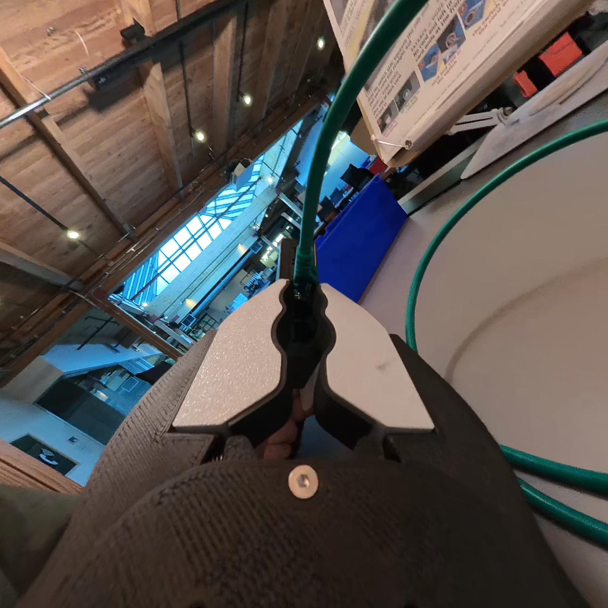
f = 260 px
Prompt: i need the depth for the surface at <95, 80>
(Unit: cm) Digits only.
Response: 221

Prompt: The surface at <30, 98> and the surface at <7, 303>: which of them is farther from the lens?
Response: surface at <7, 303>

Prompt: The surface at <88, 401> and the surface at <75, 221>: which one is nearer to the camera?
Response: surface at <75, 221>

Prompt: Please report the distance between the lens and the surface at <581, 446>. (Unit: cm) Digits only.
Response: 10

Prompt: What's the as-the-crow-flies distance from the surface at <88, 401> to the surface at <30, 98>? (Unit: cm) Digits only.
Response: 456

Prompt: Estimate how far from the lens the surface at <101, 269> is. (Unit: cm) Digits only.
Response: 468

